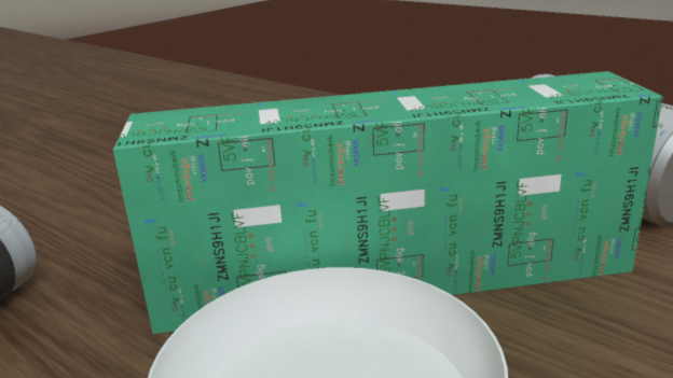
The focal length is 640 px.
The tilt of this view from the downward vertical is 65 deg.
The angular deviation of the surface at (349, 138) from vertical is 0 deg.
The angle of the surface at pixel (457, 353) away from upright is 35 deg.
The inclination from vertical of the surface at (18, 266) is 10 deg.
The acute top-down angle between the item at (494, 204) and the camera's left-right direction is 8 deg.
